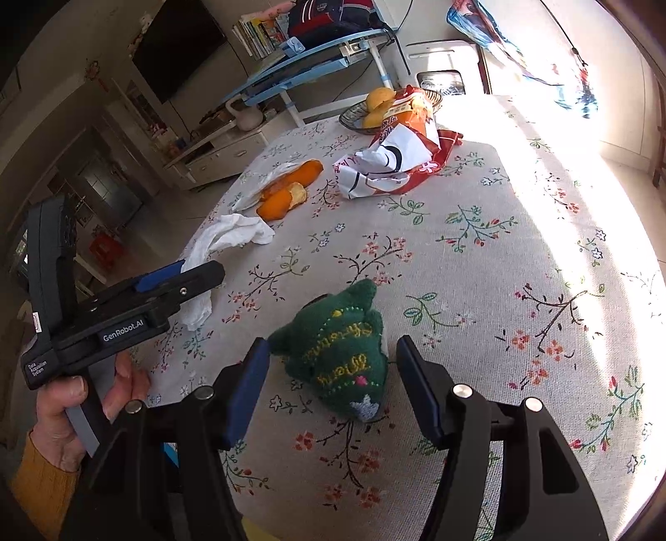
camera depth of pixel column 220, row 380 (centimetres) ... 8.1
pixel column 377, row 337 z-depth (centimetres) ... 11.4
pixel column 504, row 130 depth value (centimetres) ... 18.7
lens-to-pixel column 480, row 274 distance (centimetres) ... 12.3
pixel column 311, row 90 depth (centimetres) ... 118.5
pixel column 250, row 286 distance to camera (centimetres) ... 19.8
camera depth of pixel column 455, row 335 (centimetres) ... 11.2
